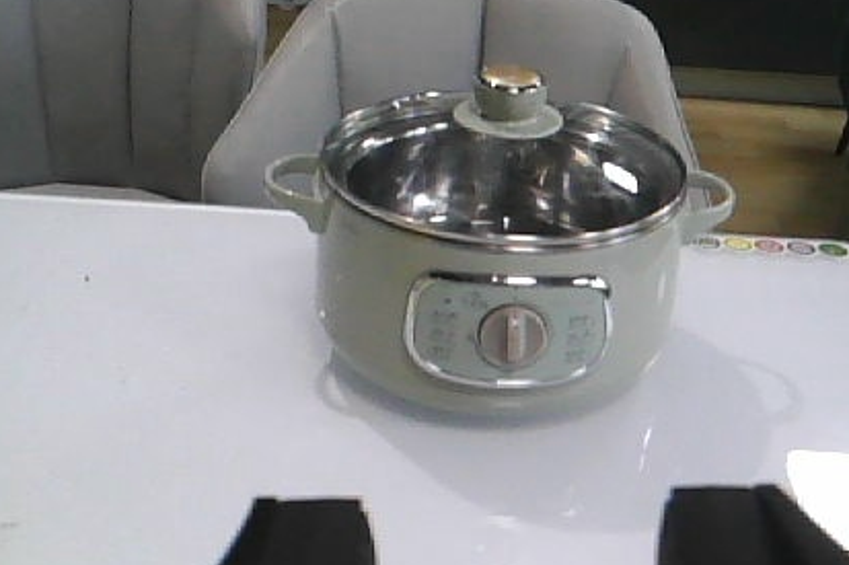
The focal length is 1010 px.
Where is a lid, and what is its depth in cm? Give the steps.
Position in the image: (506, 169)
Edge pixels: (332, 133), (685, 180)
Span in pixels = sqrt((685 - 332)^2 + (180 - 133)^2) = 356 px
Real span ≈ 23.1 cm
Distance from the camera = focal length * real span / span in pixels = 1010 * 23.1 / 356 = 65.5 cm
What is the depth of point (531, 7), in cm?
98.3
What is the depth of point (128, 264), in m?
0.79
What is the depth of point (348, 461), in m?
0.61
